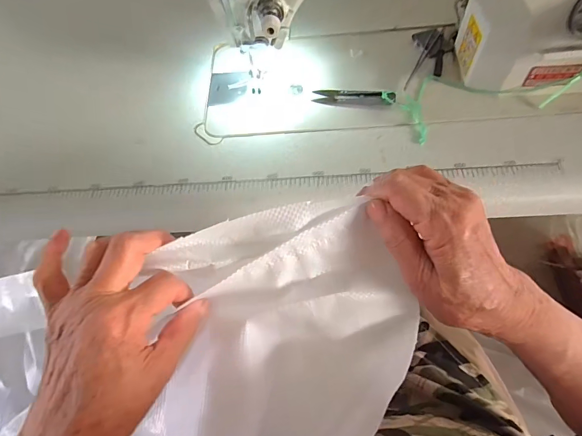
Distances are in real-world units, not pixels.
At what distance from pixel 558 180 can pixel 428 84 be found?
0.175m

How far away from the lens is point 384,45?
1.582 ft

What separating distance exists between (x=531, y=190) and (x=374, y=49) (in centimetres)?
25.8

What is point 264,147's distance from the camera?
412mm

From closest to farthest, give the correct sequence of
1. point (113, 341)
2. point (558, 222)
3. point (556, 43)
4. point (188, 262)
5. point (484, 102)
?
point (113, 341), point (188, 262), point (556, 43), point (484, 102), point (558, 222)

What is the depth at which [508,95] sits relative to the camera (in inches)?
16.07

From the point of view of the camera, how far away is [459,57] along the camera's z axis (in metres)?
0.443

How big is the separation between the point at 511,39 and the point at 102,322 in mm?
426

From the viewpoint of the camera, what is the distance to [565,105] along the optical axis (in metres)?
0.393

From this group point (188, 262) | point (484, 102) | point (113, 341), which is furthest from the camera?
point (484, 102)

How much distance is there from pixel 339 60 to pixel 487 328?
0.366 m

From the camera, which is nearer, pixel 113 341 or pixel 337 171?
pixel 113 341

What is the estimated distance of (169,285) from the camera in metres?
0.226

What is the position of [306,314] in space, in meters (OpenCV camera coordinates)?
(0.010, 0.065, 0.245)

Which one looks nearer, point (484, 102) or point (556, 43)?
point (556, 43)

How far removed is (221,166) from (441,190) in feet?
0.831

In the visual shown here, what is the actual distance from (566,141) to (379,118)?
0.200m

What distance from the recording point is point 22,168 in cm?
74.8

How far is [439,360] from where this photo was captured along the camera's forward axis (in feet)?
1.416

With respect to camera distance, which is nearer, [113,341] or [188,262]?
[113,341]

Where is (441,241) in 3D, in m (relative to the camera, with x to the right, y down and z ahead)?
(0.084, 0.013, 0.204)

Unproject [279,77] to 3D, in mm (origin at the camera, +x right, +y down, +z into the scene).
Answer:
(-15, -178, 459)

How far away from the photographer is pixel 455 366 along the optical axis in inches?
16.74
